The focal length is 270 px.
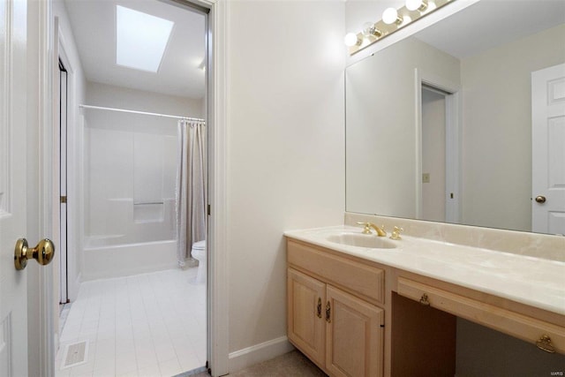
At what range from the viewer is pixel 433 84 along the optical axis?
158 cm

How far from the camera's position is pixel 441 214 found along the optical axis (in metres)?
1.53

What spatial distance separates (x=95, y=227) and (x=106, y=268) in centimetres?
79

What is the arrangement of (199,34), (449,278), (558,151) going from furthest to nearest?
(199,34), (558,151), (449,278)

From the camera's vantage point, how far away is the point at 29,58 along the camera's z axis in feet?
3.51

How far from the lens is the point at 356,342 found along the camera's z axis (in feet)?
4.13

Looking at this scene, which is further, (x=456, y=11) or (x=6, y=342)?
(x=456, y=11)

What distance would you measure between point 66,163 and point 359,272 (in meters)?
2.51

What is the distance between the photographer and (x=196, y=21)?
2295 mm

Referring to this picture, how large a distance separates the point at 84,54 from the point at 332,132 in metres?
2.76

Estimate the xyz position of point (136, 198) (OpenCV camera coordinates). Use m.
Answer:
(-2.09, 0.14, 3.88)

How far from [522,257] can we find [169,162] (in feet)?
13.3

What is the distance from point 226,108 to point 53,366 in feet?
4.90

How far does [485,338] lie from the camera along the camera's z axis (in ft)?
4.28

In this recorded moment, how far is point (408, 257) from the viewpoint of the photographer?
1.18m

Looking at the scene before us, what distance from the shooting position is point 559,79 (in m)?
1.13

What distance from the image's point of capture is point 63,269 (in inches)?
94.0

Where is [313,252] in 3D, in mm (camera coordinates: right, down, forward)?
(176, 362, 1522)

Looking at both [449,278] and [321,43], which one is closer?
[449,278]

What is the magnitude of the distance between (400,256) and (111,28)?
293 centimetres

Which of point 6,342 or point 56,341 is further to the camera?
point 56,341

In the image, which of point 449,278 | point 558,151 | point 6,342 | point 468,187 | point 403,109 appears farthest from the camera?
point 403,109

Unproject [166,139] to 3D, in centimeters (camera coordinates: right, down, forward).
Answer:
(-173, -74, 404)
